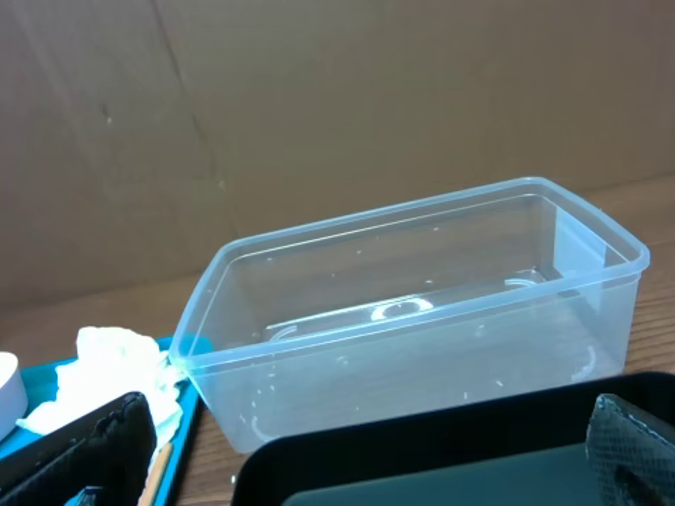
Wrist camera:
Distance of the spot at pixel 605,318 from the lens?
[A] 76.2 centimetres [B] 28.2 centimetres [C] 17.2 centimetres [D] 46.4 centimetres
B
Which is closest to the camera between the spot at pixel 532,295 and the spot at pixel 166,484?
[A] the spot at pixel 166,484 [B] the spot at pixel 532,295
B
Let me know the depth of the spot at pixel 228,416.
[A] 68.3 centimetres [B] 31.7 centimetres [C] 147.0 centimetres [D] 316.5 centimetres
B
If I drew a straight line from the spot at pixel 611,307 to the spot at pixel 605,318, how long would it be?
0.9 centimetres
which is deeper the spot at pixel 601,467 or the spot at pixel 481,108
[A] the spot at pixel 481,108 [B] the spot at pixel 601,467
A
Along the viewing direction, how far away is the spot at pixel 611,307?
[A] 27.7 centimetres [B] 13.4 centimetres [C] 57.3 centimetres [D] 118.6 centimetres
A
